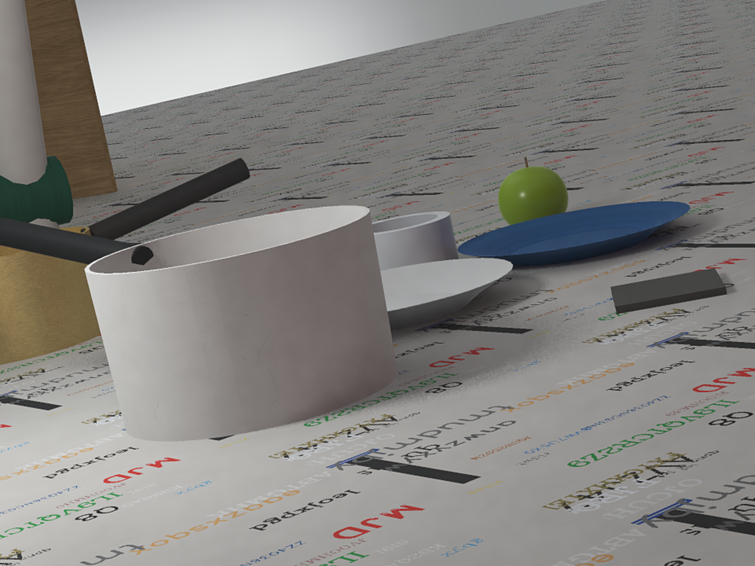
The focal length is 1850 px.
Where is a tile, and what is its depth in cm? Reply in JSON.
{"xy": [668, 291], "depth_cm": 135.2}
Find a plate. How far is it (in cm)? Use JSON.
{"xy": [575, 233], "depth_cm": 171.3}
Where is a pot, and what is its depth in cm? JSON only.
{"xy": [234, 319], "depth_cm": 118.5}
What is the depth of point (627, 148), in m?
2.337
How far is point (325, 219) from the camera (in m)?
1.346
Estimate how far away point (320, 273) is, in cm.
120.2
